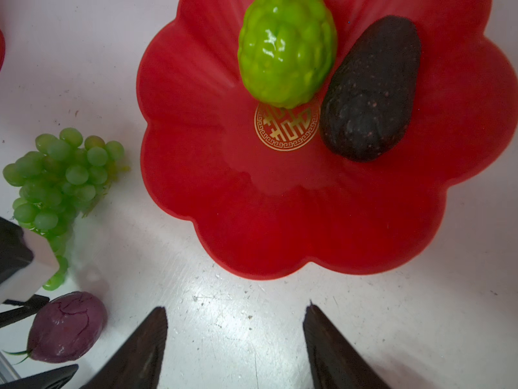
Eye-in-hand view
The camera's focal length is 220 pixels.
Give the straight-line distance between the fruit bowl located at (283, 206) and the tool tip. 11.1cm.
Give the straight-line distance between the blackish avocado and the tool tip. 14.1cm.
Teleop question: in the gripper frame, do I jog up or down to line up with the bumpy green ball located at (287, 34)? Up.
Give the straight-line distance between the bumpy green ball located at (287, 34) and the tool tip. 16.7cm.
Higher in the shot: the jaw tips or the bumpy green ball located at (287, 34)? The bumpy green ball located at (287, 34).
